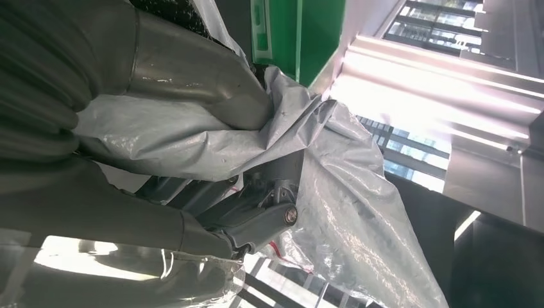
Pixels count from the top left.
line length the surface at x=515, y=284 to the surface at x=478, y=255: 37 millimeters.
distance between the surface at x=327, y=34 and the surface at x=424, y=235: 634 millimeters.
range to the surface at x=478, y=255: 305 millimeters.
